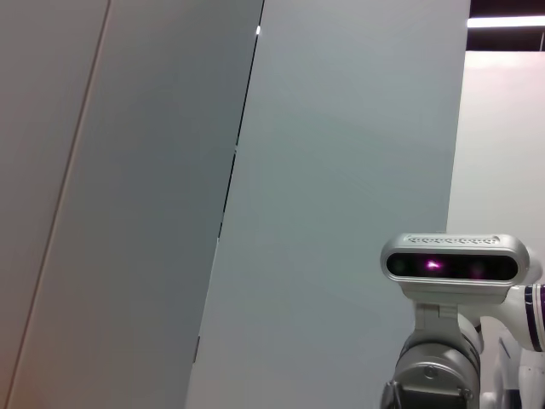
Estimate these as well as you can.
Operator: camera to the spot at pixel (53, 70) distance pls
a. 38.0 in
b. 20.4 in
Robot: b
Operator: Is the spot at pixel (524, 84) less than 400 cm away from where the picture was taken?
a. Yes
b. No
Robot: a
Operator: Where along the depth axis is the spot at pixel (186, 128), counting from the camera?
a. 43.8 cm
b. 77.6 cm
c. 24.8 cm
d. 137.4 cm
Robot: b
